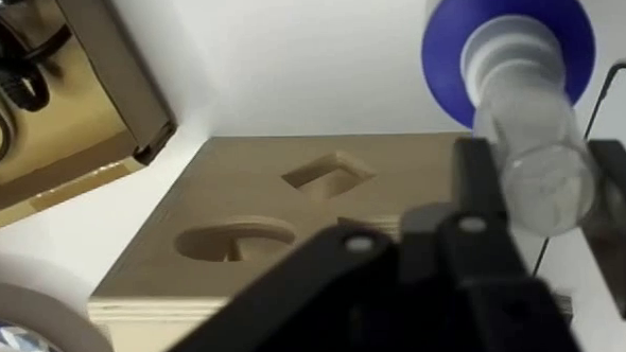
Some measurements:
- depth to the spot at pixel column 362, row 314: 117 millimetres
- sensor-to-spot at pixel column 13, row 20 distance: 385 millimetres
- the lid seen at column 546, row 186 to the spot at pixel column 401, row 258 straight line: 44 millimetres
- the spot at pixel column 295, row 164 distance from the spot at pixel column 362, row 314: 251 millimetres
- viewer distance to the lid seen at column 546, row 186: 153 millimetres
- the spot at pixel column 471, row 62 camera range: 201 millimetres
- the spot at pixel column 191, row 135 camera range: 403 millimetres
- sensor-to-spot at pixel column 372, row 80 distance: 375 millimetres
